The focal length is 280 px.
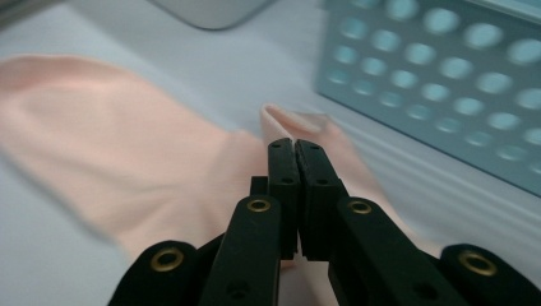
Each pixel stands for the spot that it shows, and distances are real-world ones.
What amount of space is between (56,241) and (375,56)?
0.174 m

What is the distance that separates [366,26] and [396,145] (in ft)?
0.231

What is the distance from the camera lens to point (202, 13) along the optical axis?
19.6cm

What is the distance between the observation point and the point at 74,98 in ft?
0.543

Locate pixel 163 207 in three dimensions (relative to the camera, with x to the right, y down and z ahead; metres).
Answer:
(-0.046, 0.024, 0.120)

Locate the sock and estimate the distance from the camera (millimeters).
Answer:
(126,147), 151 millimeters

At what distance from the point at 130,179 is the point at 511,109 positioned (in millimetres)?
176

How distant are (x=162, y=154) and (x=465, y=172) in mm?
165

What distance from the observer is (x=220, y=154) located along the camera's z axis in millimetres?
146

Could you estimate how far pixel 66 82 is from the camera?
0.169m

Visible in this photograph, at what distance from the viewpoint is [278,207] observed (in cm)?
7.1

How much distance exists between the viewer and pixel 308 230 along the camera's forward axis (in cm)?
7.9

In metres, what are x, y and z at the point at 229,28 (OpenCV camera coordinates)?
(-0.030, -0.090, 0.200)

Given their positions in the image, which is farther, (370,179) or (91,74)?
(91,74)

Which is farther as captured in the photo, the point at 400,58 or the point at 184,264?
the point at 400,58

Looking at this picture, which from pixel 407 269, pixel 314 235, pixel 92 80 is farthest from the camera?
pixel 92 80

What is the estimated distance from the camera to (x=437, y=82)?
0.401ft

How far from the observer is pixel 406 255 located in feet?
0.179
